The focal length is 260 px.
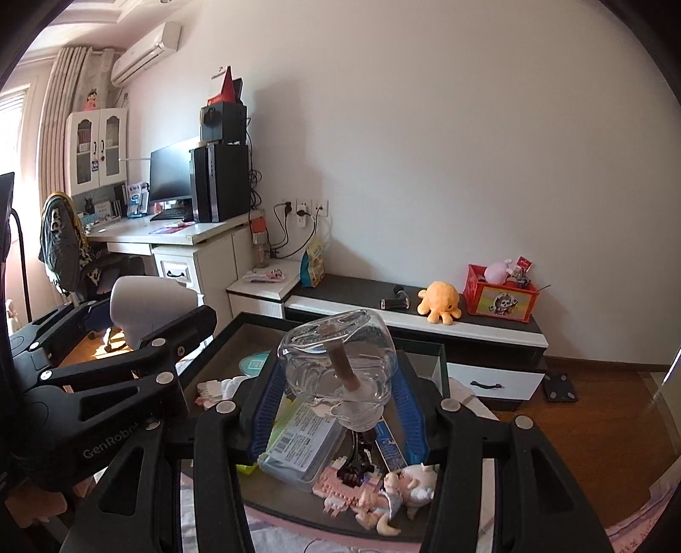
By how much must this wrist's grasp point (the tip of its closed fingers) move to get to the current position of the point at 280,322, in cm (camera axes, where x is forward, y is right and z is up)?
(22.3, -7.7, -0.6)

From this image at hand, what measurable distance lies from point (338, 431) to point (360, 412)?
5.84 inches

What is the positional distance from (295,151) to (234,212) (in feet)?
1.418

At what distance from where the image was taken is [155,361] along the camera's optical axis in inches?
3.48

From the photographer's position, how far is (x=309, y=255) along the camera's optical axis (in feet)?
3.931

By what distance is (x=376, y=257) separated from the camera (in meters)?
1.312

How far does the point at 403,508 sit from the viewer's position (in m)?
0.158

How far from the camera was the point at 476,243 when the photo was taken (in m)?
1.133

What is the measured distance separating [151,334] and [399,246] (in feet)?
4.082

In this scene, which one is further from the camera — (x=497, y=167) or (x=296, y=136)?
(x=296, y=136)

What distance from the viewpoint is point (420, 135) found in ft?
3.294

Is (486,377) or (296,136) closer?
(486,377)

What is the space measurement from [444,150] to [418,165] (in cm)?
14.8

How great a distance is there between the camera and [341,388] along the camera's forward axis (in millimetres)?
99

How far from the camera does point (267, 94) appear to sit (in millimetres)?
1079

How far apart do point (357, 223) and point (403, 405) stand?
1240 mm

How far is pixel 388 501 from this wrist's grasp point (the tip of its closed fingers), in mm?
130

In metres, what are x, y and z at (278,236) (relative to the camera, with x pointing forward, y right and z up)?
(1.382, -0.311, 0.297)

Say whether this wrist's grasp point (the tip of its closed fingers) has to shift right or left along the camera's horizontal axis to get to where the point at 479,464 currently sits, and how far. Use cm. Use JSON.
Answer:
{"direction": "right", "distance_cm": 3.5}

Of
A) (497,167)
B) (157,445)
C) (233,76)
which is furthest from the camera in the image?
(233,76)

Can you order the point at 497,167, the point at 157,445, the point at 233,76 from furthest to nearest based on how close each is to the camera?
the point at 233,76 → the point at 497,167 → the point at 157,445

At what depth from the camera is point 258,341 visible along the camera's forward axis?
1.204 ft

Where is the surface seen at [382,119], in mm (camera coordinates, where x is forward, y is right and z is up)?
(1016, 218, 797)

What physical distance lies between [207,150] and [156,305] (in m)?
1.140

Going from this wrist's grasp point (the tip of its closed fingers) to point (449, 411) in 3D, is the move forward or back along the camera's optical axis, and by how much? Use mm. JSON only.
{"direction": "back", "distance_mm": 59}

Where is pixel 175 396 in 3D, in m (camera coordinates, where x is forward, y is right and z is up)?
(0.075, -0.057, -0.037)
